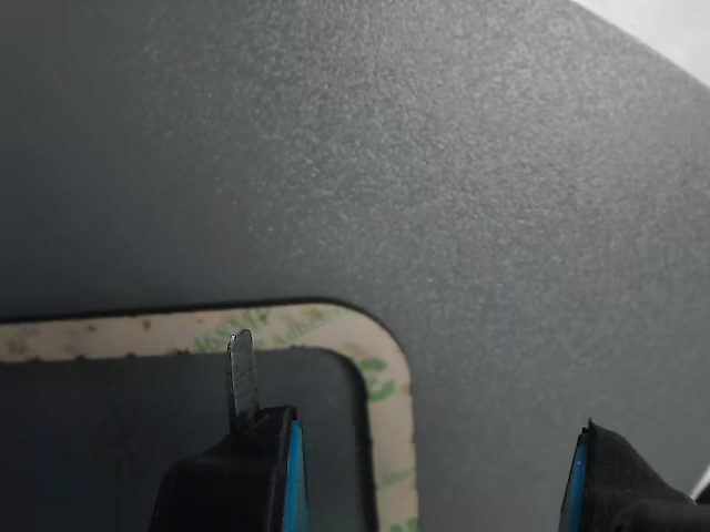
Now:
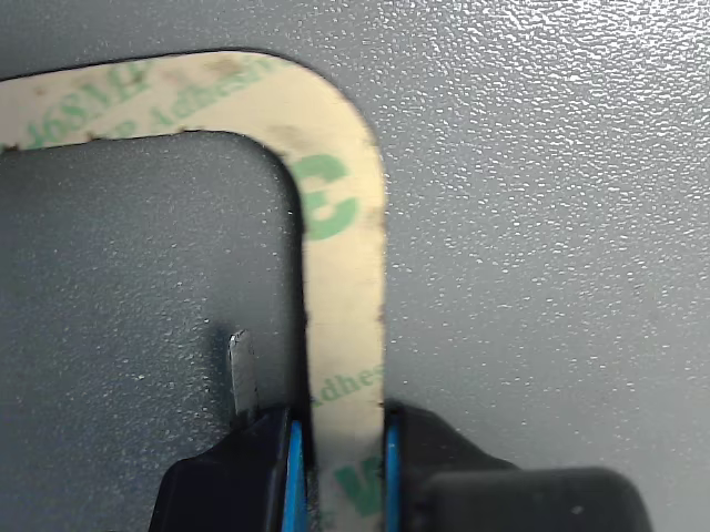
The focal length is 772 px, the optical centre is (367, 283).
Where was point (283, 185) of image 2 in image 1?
[351, 372]
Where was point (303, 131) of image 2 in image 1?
[362, 345]
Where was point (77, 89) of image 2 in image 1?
[225, 321]
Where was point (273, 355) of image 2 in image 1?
[348, 465]
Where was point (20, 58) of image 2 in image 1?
[178, 298]
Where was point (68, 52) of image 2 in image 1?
[212, 296]
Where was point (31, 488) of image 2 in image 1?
out of view
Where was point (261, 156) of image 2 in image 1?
[337, 357]
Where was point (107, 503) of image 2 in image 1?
out of view
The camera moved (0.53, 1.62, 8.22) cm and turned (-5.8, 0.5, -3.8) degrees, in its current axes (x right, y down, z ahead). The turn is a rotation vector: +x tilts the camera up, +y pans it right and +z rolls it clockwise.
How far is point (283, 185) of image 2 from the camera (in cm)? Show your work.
Same point in image 1: (351, 372)
Lens distortion: small
With the camera's turn undone = (351, 372) rotated by (5.8, -0.5, 3.8) degrees = (341, 292)
Disparity in y = 292 − 185 = 107 px
Pixels from centre = 292 − 283 = 9 px
Depth = (focal length × move down − pixels from centre × move ahead) / disparity = (772 × 1.62 − 9 × 8.22) / 107 = (1250.64 − 73.98) / 107 = 1176.66 / 107 = 11.0 cm
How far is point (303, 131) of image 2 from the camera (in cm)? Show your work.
Same point in image 1: (362, 345)
Lens distortion: small
With the camera's turn undone = (362, 345) rotated by (5.8, -0.5, 3.8) degrees = (354, 266)
Disparity in y = 266 − 131 = 135 px
Pixels from centre = 266 − 283 = -17 px
Depth = (focal length × move down − pixels from centre × move ahead) / disparity = (772 × 1.62 − (-17) × 8.22) / 135 = (1250.64 − (-139.74)) / 135 = 1390.38 / 135 = 10.3 cm
